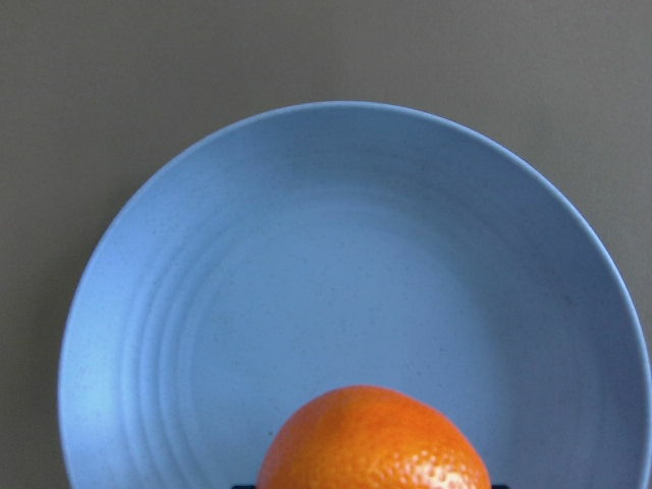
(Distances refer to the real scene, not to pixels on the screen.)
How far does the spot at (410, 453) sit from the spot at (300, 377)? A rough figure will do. Just about 9 cm.
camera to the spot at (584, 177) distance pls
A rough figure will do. 20 cm.
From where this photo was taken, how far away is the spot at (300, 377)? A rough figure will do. 21 cm or so.
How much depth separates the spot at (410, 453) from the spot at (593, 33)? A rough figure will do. Depth difference is 8 cm.
